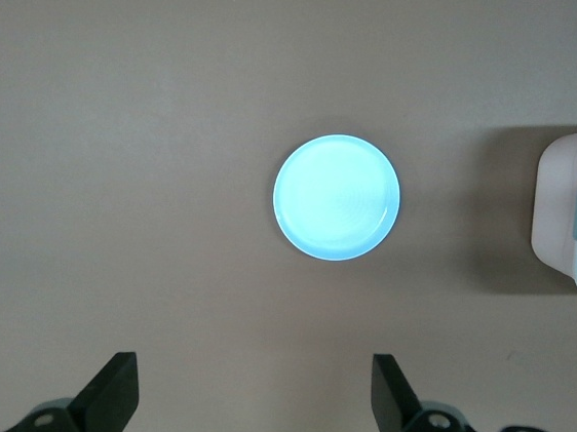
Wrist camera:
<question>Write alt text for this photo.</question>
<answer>A robot gripper's view of a round light blue dish on a plain greyish surface, with a white object partly in view.</answer>
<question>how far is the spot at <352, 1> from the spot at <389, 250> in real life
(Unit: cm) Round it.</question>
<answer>Around 37 centimetres.</answer>
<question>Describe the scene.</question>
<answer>A round, light blue plate-like object sits near the middle of a plain greyish-beige surface. Part of a white object with rounded corners shows at the right edge, casting a shadow. Two dark gripper fingers reach in from the bottom.</answer>
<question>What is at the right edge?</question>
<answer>It is part of a white object with rounded corners and a bit of light blue on it.</answer>
